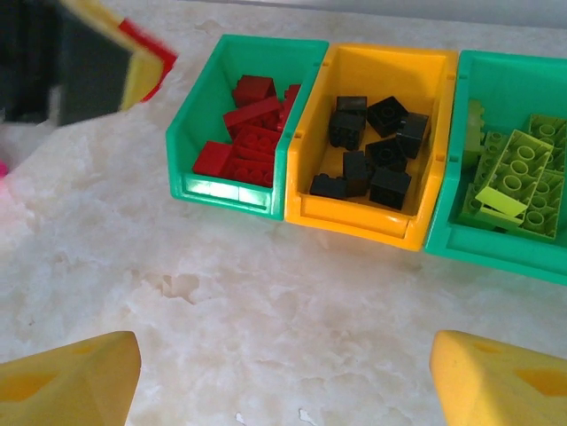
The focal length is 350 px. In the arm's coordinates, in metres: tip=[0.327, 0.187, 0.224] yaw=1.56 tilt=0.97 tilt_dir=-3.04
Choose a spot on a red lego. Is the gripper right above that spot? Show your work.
Red lego: at (252, 89)
Where the gripper would land: (330, 390)
Error right in the picture ≈ -0.062 m
Error up in the picture ≈ 0.304 m
Picture right, in the arm's axes = (cos(yaw), sin(yaw)) = (cos(1.56), sin(1.56)) = (0.011, 1.000)
Picture up, in the arm's axes = (-sin(yaw), cos(yaw)) = (-1.000, 0.011)
Move = error right × picture right + error up × picture up = -0.062 × (0.011, 1.000) + 0.304 × (-1.000, 0.011) = (-0.305, -0.059) m
New position = tip + move = (0.327, 0.187) + (-0.305, -0.059) = (0.022, 0.128) m
Distance to move = √((-0.305)² + (-0.059)²) = 0.311 m
Lined up (within 0.02 m)? 0.311 ≥ 0.02, so no
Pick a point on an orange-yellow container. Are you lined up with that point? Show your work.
Orange-yellow container: at (418, 75)
Where the gripper would land: (330, 390)
Error right in the picture ≈ 0.109 m
Error up in the picture ≈ 0.268 m
Picture right, in the arm's axes = (cos(yaw), sin(yaw)) = (cos(1.56), sin(1.56)) = (0.011, 1.000)
Picture up, in the arm's axes = (-sin(yaw), cos(yaw)) = (-1.000, 0.011)
Move = error right × picture right + error up × picture up = 0.109 × (0.011, 1.000) + 0.268 × (-1.000, 0.011) = (-0.267, 0.112) m
New position = tip + move = (0.327, 0.187) + (-0.267, 0.112) = (0.060, 0.299) m
Distance to move = √((-0.267)² + 0.112²) = 0.290 m
Lined up (within 0.02 m)? 0.290 ≥ 0.02, so no
